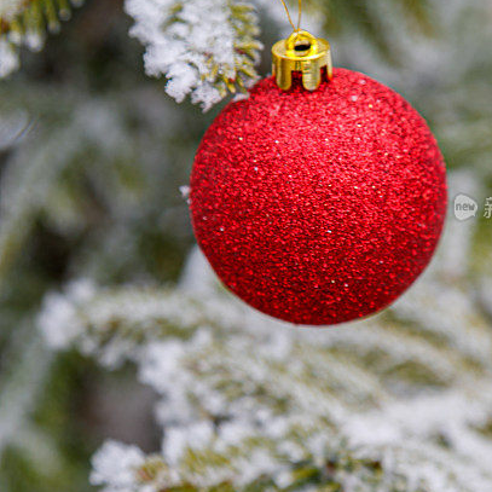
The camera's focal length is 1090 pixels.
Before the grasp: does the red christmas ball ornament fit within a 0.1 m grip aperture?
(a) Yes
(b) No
(a)
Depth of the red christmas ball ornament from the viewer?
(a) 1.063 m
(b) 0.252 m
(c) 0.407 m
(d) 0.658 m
(b)
